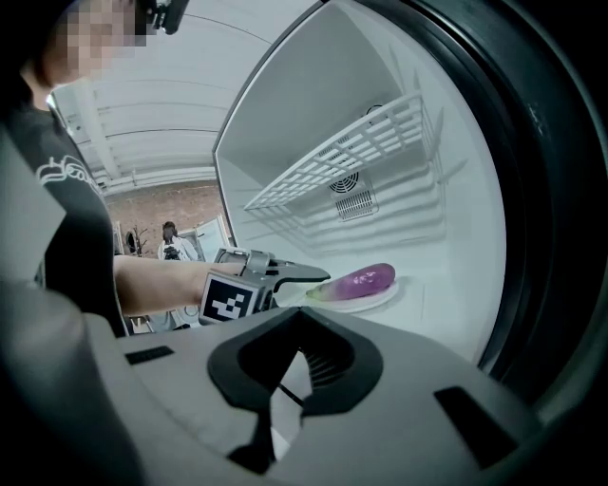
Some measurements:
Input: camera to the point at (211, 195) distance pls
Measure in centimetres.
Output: About 256.3 centimetres from the camera.
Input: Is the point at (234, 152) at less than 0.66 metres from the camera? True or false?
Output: true
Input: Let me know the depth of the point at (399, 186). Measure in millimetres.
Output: The depth is 239 millimetres.
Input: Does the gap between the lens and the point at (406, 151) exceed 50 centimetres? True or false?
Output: false
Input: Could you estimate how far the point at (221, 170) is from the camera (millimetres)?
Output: About 300 millimetres.
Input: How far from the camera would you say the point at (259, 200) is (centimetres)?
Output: 29.3 centimetres, roughly.
